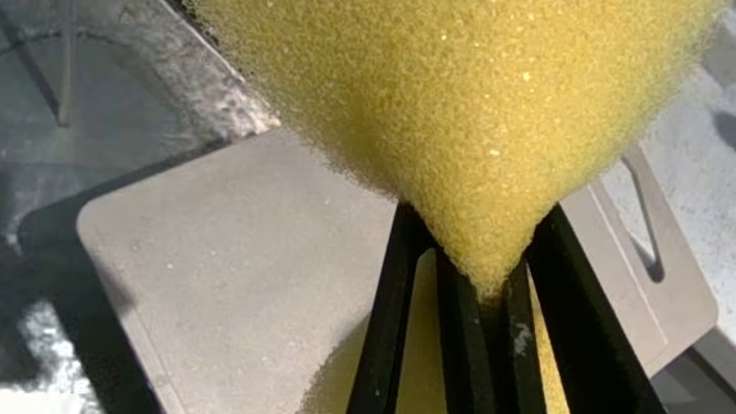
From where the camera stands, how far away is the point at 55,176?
19.27 inches

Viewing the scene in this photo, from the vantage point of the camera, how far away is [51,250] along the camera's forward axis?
48.2cm

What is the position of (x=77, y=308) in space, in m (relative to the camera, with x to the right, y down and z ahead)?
(-0.165, 0.058, 0.480)

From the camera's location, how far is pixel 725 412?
2.126ft

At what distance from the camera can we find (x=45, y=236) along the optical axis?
0.482 m

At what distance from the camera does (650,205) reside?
1.914ft

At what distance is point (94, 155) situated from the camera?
0.498 metres

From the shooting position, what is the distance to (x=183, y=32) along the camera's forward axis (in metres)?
0.533

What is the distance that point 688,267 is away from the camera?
58.0 cm

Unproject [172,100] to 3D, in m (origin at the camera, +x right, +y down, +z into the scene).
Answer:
(-0.120, -0.066, 0.521)

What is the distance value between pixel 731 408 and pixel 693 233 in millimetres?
151

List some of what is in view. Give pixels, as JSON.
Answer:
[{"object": "yellow-and-green sponge", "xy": [484, 31]}]
